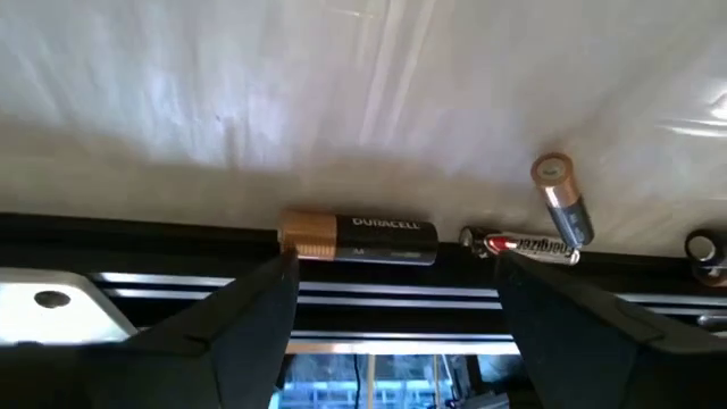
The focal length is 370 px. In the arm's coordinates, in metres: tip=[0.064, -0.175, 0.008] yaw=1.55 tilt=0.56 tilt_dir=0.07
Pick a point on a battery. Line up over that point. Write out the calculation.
Battery: at (329, 238)
Going straight down, the gripper lands at: (397, 249)
Offset right in the image ≈ -0.020 m
Offset up in the image ≈ 0.006 m
Image right, in the arm's axes = (cos(yaw), sin(yaw)) = (cos(1.55), sin(1.55)) = (0.021, 1.000)
Image up, in the arm's axes = (-sin(yaw), cos(yaw)) = (-1.000, 0.021)
Move = offset right * image right + offset up * image up = -0.020 * (0.021, 1.000) + 0.006 * (-1.000, 0.021) = (-0.006, -0.020) m
Goal = tip + move = (0.064, -0.175) + (-0.006, -0.020) = (0.058, -0.195) m
Distance to move = sqrt((-0.006)^2 + (-0.020)^2) = 0.021 m
Lined up already (within 0.02 m)? 0.021 >= 0.02, so no
